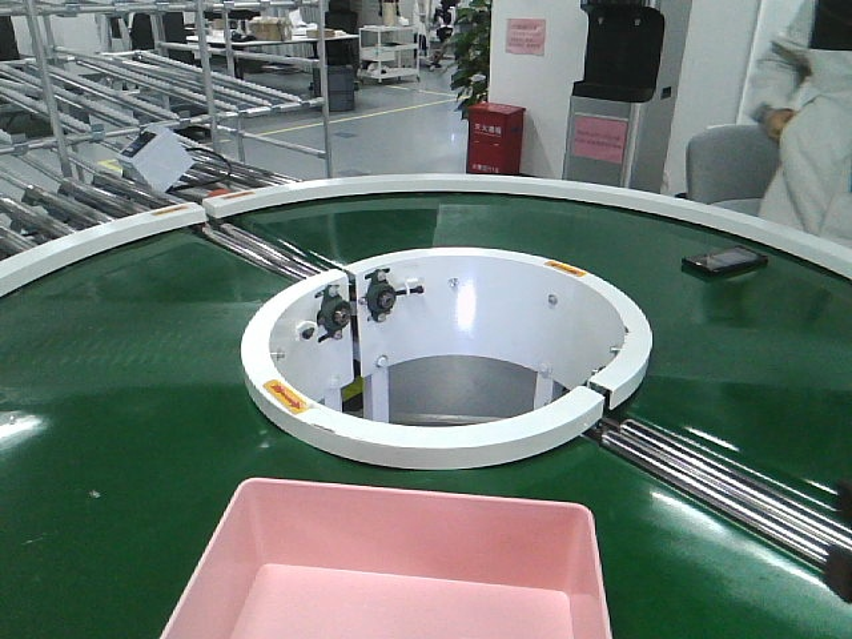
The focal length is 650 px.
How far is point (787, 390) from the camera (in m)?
0.94
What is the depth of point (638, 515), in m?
0.72
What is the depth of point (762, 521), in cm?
70.9
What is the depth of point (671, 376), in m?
0.97
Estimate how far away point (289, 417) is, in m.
0.82
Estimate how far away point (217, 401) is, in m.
0.90
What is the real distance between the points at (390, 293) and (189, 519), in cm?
63.0
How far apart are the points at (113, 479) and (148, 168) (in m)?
1.36
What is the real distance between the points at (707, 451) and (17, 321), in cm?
109.4
